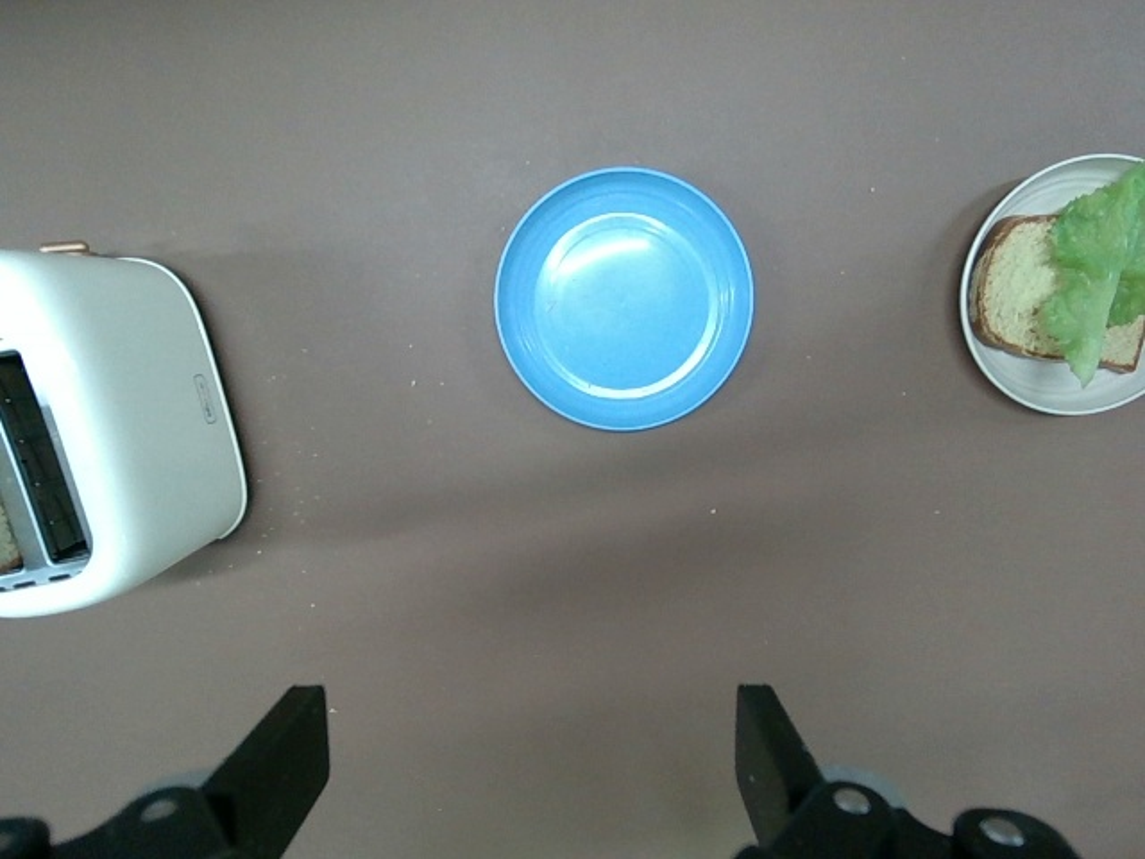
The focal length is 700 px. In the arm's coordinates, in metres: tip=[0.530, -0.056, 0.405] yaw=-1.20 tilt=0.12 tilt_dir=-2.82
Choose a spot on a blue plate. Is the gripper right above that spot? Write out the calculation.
Blue plate: at (621, 303)
Where the gripper would land: (567, 413)
Gap right in the picture ≈ 0.044 m
Gap up in the picture ≈ 0.085 m
Picture right, in the arm's axes = (cos(yaw), sin(yaw)) = (cos(-1.20), sin(-1.20)) = (0.362, -0.932)
Picture up, in the arm's axes = (-sin(yaw), cos(yaw)) = (0.932, 0.362)
Move = gap right · picture right + gap up · picture up = 0.044 · (0.362, -0.932) + 0.085 · (0.932, 0.362) = (0.095, -0.010) m
Target = tip + move = (0.530, -0.056) + (0.095, -0.010) = (0.625, -0.066) m
Length of the move = √(0.095² + (-0.010)²) = 0.096 m
Lined up (within 0.02 m)? 0.096 ≥ 0.02, so no
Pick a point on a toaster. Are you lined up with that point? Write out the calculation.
Toaster: at (120, 457)
Where the gripper would land: (567, 413)
Gap right in the picture ≈ -0.272 m
Gap up in the picture ≈ 0.002 m
Picture right, in the arm's axes = (cos(yaw), sin(yaw)) = (cos(-1.20), sin(-1.20)) = (0.362, -0.932)
Picture up, in the arm's axes = (-sin(yaw), cos(yaw)) = (0.932, 0.362)
Move = gap right · picture right + gap up · picture up = -0.272 · (0.362, -0.932) + 0.002 · (0.932, 0.362) = (-0.097, 0.254) m
Target = tip + move = (0.530, -0.056) + (-0.097, 0.254) = (0.433, 0.198) m
Length of the move = √((-0.097)² + 0.254²) = 0.272 m
Lined up (within 0.02 m)? 0.272 ≥ 0.02, so no
